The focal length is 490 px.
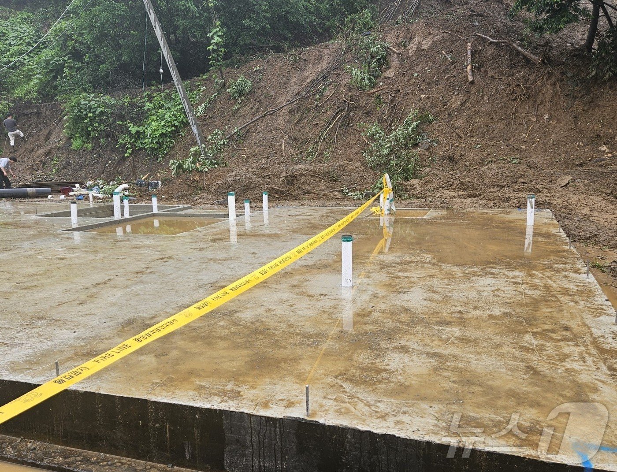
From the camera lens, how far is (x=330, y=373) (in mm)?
3912

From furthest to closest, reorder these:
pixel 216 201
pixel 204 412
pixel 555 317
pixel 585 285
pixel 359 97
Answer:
pixel 359 97 > pixel 216 201 > pixel 585 285 > pixel 555 317 > pixel 204 412

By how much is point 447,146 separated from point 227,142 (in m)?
10.3

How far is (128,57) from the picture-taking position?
26.7m

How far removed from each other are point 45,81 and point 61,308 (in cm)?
2886

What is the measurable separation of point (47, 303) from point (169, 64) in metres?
14.8

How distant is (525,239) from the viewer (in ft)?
29.8

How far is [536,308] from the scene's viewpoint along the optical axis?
212 inches

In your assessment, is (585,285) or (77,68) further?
(77,68)

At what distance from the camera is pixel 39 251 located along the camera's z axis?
362 inches

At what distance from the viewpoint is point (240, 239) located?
1002cm

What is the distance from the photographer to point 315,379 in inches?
151

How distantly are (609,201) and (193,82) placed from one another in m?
22.5

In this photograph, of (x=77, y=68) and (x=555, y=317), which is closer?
(x=555, y=317)

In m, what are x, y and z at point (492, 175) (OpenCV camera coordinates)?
(6.09, -2.00, 16.12)

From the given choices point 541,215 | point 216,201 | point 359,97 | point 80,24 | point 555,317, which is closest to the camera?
point 555,317

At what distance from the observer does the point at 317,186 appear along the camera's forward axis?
1812 cm

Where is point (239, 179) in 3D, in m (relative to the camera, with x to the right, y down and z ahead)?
(-2.67, -2.17, 18.70)

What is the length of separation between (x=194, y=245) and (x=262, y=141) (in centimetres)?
1363

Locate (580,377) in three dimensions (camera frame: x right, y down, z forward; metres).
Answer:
(2.09, 1.09, 3.74)

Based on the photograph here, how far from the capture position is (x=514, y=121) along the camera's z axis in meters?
18.8

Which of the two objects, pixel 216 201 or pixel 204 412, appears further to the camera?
pixel 216 201

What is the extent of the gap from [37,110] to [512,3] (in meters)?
27.8
